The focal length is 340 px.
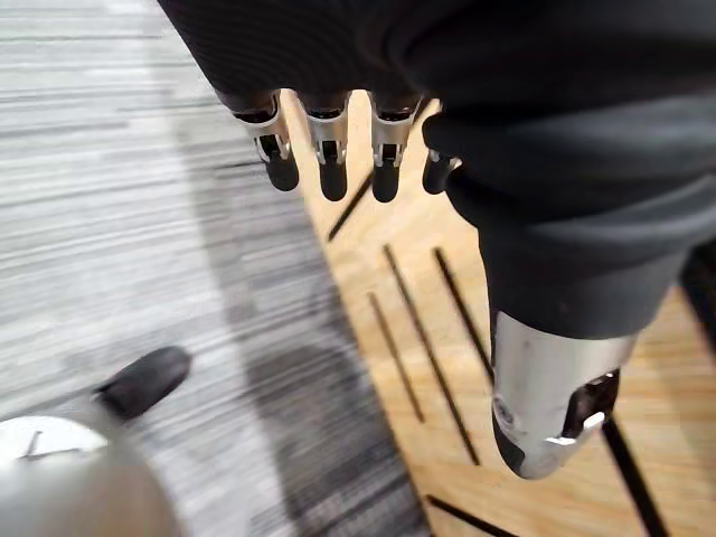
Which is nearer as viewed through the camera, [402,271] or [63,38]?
[402,271]

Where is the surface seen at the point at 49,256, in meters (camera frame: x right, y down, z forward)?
(-0.506, -0.037, 0.537)

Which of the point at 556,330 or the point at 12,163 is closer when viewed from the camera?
the point at 556,330

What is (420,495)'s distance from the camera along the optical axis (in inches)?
22.85

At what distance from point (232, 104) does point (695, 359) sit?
0.27 m

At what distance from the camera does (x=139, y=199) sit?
0.61 metres

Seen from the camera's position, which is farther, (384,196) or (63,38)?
(63,38)

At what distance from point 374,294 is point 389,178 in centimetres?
36.5

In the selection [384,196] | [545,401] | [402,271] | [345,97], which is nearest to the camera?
[545,401]

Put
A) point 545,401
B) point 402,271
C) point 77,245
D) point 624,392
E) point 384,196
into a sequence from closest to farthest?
point 545,401 → point 384,196 → point 624,392 → point 402,271 → point 77,245

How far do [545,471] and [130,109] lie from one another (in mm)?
849

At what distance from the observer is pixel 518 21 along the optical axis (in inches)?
1.72

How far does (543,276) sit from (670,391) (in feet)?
0.73

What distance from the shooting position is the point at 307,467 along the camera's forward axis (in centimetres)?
58.8

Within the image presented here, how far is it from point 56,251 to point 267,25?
0.68m

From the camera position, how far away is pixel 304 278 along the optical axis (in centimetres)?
67.2

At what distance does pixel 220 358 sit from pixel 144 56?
643mm

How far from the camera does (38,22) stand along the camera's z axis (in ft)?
2.11

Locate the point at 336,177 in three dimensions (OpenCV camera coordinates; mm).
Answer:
(-16, -53, 174)

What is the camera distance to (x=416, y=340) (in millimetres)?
452

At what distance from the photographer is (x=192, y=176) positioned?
2.152ft

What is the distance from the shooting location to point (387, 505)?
61.6cm

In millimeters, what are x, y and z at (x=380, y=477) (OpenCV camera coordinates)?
(24, 363, 624)
